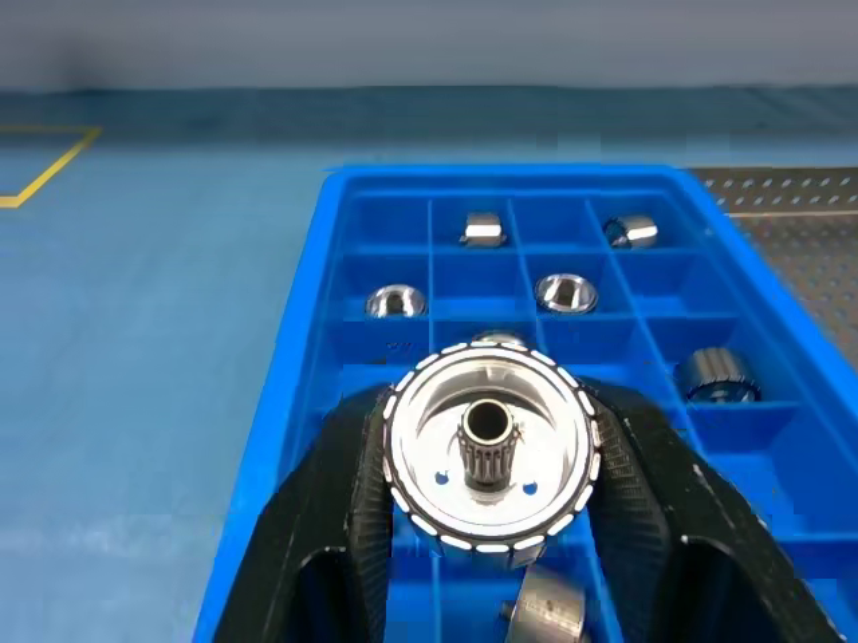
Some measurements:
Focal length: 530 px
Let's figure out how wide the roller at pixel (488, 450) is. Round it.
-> 3 centimetres
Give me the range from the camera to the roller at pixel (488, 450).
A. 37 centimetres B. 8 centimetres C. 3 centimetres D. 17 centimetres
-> B
